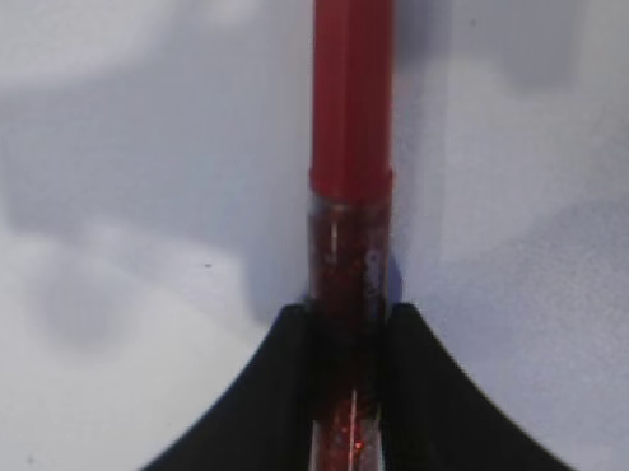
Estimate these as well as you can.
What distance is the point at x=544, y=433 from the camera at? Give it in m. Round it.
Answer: 0.13m
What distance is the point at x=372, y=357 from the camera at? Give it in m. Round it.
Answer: 0.11m
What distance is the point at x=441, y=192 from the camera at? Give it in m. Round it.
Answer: 0.11m
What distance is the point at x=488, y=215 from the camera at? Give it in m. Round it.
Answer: 0.11m
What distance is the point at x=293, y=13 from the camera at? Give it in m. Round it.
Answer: 0.10m
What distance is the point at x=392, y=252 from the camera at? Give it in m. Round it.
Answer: 0.11m
